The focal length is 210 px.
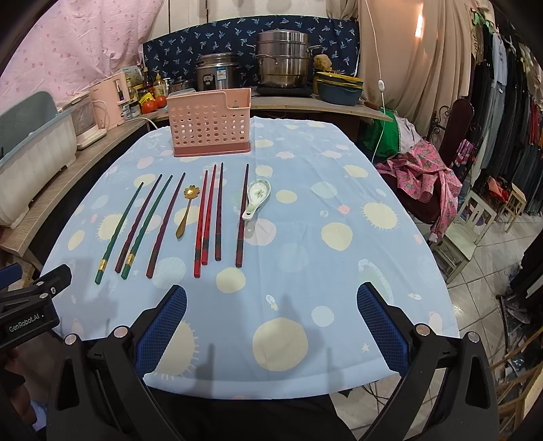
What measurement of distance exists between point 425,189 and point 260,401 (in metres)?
0.99

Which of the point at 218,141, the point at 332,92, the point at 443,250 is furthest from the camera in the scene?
the point at 443,250

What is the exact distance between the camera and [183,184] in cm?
36.2

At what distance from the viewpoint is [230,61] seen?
0.86 m

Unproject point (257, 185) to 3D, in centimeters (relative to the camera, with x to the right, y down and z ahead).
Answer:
(-2.6, -7.1, 34.8)

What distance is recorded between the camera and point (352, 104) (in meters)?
0.83

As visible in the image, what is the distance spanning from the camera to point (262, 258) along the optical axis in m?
0.25

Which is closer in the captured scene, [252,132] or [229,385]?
[229,385]

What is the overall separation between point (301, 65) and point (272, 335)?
1101 millimetres

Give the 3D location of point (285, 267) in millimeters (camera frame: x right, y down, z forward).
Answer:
(15, 46, 244)

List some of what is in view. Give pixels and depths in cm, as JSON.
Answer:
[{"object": "pink perforated utensil holder", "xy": [210, 127], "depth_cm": 40.5}, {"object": "rice cooker", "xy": [217, 73], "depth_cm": 85.0}, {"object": "gold spoon", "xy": [186, 210], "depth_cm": 31.2}, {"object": "white ceramic spoon", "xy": [256, 198], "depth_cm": 33.2}, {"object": "blue patterned cloth", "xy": [339, 271], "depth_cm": 23.9}]

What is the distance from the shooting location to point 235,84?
0.96m

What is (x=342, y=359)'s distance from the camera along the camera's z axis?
0.16 meters

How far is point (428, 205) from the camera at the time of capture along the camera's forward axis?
2.562ft

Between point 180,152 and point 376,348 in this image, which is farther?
point 180,152

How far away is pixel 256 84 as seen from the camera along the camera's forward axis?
1183 millimetres

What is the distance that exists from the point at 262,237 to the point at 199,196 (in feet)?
0.47

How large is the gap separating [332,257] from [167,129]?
68.7 centimetres
